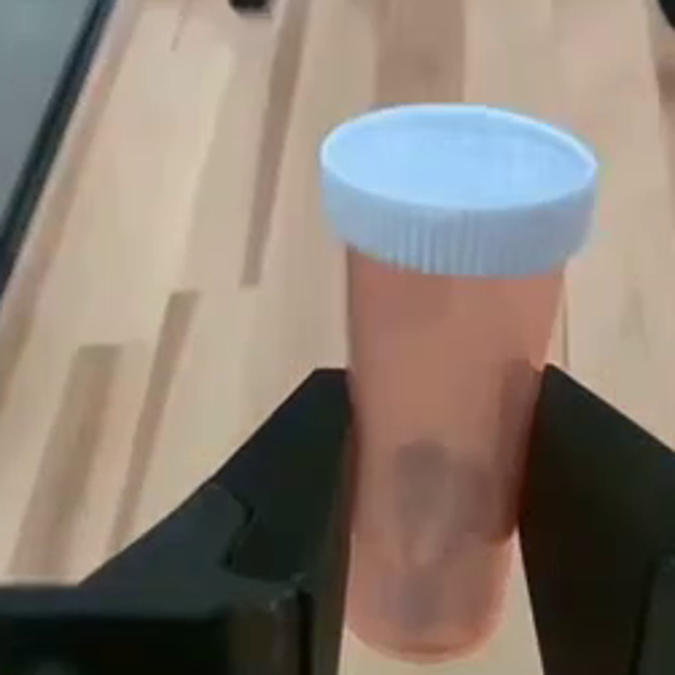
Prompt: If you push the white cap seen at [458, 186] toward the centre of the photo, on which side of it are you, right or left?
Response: right

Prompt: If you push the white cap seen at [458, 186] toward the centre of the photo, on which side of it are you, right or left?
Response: right

